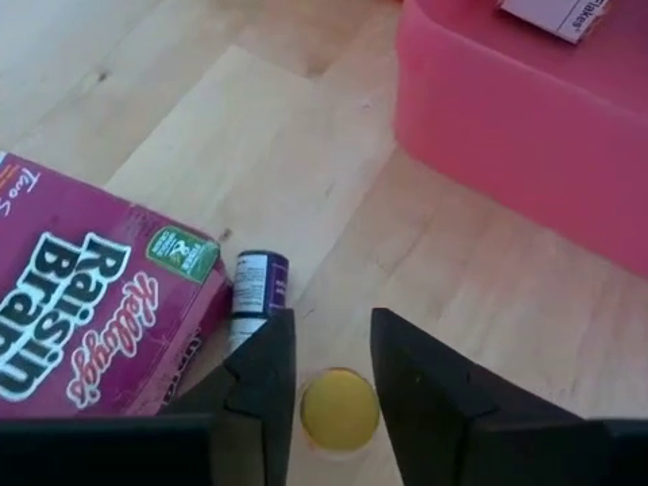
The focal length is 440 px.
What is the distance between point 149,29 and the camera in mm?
211

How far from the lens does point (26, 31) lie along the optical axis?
8.10 inches

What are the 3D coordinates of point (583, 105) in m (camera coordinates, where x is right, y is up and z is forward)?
(0.070, 0.037, 0.123)

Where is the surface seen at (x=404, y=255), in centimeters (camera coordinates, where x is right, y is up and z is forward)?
(3.1, -0.5, 17.4)

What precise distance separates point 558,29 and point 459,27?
0.140 feet

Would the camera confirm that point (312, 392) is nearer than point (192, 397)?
No

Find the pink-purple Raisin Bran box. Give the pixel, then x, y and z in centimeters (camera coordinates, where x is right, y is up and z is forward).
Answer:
(18, 311), at (-8.2, -1.8, 11.0)

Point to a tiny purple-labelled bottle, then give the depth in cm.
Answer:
(255, 286), 14.8 cm

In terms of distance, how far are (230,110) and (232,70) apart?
0.074 feet

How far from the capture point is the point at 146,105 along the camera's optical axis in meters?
0.19

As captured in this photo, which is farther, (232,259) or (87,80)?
(87,80)

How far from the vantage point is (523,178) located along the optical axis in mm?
163

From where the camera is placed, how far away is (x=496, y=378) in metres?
0.07

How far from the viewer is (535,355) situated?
0.16 meters

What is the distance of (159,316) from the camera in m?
0.11

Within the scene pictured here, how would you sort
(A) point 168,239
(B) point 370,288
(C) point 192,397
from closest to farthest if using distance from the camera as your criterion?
(C) point 192,397, (A) point 168,239, (B) point 370,288

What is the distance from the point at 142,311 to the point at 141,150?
0.318ft

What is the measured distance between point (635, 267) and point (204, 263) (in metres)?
0.16

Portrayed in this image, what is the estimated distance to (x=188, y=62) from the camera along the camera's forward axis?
204 mm
